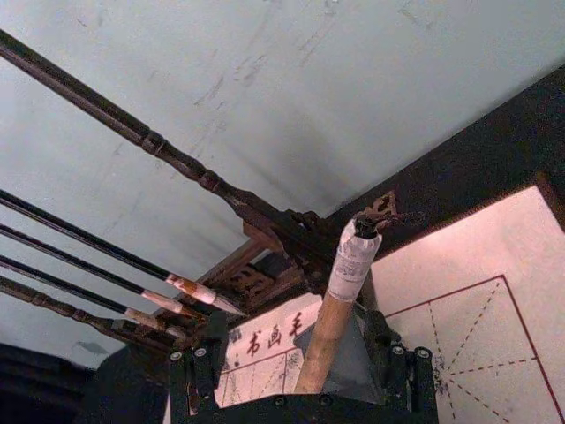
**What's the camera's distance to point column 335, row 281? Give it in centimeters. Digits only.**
14.2

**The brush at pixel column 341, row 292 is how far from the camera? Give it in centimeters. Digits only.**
14.3

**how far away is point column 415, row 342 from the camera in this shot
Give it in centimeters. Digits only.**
23.4

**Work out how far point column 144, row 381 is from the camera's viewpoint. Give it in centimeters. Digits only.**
58.5

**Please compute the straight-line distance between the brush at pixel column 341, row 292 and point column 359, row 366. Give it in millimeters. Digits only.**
68

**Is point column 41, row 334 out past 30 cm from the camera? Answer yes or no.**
Yes.

